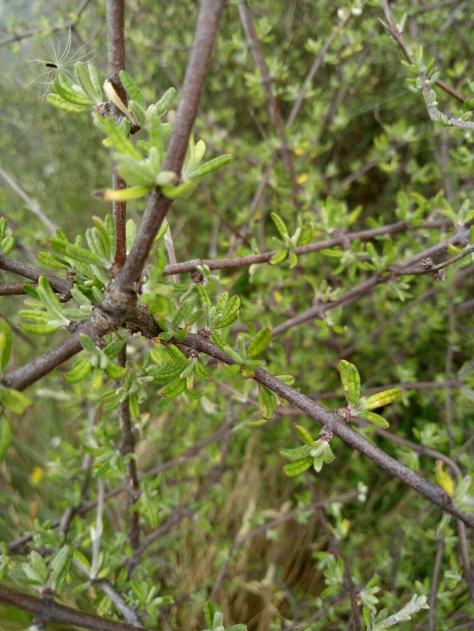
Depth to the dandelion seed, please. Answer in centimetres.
9.6
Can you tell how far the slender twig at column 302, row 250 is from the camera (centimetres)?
11.6
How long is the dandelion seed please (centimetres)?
1.5
